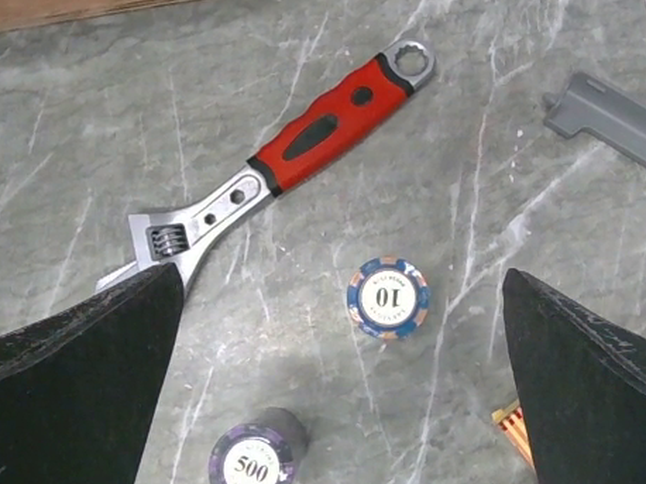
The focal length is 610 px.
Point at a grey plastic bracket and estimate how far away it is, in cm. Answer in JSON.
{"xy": [595, 110], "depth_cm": 37.7}
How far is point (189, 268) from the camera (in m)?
0.360
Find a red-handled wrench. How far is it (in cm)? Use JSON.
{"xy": [177, 234], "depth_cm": 36.2}
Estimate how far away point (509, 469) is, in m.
0.342
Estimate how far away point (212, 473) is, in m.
0.282
